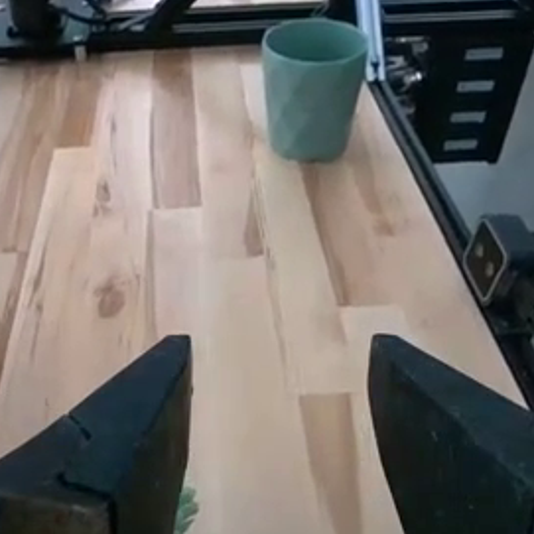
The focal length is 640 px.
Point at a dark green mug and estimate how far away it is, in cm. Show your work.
Location: (308, 87)
Edge pixels: (314, 18), (314, 160)
Size in pixels = 160 - 18 = 142 px
Physical size: about 12.4 cm
Distance = focal length * physical size / size in pixels = 640 * 12.4 / 142 = 55.9 cm
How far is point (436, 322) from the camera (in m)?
0.428
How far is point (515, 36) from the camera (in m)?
0.767
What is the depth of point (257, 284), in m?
0.457
